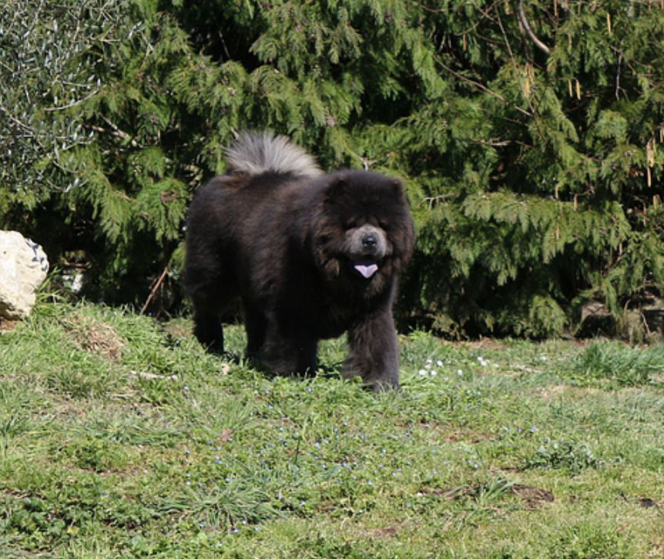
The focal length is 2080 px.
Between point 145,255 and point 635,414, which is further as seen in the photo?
point 145,255

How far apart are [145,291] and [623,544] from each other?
15.4m

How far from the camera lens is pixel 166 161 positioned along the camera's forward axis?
23812 millimetres

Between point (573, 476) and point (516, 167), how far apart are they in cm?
1206

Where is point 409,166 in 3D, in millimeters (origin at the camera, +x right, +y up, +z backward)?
(902, 1315, -24266)

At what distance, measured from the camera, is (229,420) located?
13.5 m

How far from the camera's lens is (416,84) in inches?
976

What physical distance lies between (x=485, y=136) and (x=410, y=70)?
4.91 ft

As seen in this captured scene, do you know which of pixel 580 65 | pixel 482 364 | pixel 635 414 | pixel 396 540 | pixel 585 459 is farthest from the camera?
pixel 580 65

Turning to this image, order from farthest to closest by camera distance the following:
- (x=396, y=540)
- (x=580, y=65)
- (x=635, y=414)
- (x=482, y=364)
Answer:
(x=580, y=65)
(x=482, y=364)
(x=635, y=414)
(x=396, y=540)

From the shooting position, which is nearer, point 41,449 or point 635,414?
point 41,449

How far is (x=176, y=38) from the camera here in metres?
22.7

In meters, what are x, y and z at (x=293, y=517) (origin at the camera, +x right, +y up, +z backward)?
(-0.20, -1.26, -11.04)

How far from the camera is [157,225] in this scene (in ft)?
74.6

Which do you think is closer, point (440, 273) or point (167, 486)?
point (167, 486)

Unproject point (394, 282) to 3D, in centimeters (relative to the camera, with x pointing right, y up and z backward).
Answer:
(49, -2, -1652)

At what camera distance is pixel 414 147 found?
23891 mm

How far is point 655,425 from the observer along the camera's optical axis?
15.5m

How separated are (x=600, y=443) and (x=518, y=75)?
994 centimetres

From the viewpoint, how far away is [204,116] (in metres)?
23.0

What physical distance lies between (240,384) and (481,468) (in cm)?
344

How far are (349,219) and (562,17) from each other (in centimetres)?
940

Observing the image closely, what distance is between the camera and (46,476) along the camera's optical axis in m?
10.9
